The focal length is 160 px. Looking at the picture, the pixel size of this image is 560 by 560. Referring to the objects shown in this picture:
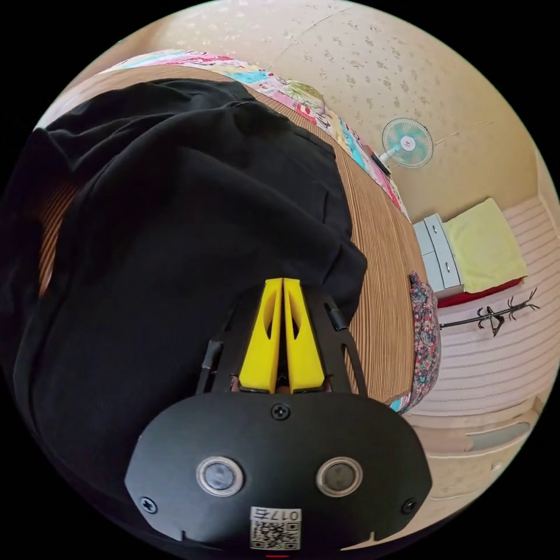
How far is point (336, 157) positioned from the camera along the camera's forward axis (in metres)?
0.422

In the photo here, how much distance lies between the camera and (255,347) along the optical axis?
0.072m

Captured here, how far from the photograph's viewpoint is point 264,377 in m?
0.060

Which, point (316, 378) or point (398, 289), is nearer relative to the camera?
point (316, 378)

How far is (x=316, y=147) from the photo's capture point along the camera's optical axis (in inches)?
12.97

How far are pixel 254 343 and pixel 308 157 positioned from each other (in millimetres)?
378

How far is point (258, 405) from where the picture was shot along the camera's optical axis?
0.046 m

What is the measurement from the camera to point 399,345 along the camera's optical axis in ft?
1.054

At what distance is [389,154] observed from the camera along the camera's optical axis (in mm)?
779

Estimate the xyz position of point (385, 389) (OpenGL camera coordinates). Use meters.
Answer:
(0.215, -0.211, -0.257)

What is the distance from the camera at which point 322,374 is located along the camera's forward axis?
6.1 centimetres

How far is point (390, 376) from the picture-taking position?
27.4 centimetres

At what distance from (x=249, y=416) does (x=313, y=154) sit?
44.4cm

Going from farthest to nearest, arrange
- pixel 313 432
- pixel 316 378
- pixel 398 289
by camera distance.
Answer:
pixel 398 289 → pixel 316 378 → pixel 313 432

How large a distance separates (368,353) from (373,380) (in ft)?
0.175

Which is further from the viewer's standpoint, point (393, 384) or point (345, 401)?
point (393, 384)

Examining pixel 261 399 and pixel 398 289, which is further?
pixel 398 289

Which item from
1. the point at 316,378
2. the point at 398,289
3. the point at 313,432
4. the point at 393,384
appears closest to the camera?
the point at 313,432

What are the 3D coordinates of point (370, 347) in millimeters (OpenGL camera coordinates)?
(159, -109, -257)

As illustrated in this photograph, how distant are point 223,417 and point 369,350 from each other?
28.5 cm

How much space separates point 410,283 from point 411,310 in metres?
0.099

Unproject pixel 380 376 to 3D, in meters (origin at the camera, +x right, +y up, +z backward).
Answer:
(0.193, -0.174, -0.256)

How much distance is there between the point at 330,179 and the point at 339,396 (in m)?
0.387
